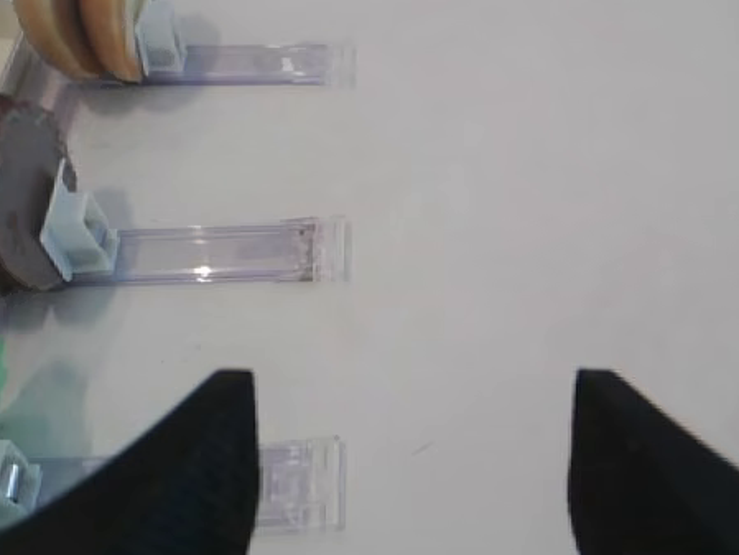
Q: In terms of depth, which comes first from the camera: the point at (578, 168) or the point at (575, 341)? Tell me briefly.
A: The point at (575, 341) is the nearer one.
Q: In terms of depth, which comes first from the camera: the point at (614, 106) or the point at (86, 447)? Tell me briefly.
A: The point at (86, 447) is the nearer one.
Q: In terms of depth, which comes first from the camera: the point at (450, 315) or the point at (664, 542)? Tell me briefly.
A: The point at (664, 542) is the nearer one.
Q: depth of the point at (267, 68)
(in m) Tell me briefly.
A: Maybe 0.505 metres.
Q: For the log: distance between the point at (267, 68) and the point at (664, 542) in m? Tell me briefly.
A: They're about 0.460 metres apart.
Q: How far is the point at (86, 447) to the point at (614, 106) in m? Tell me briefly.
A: ~0.339 metres
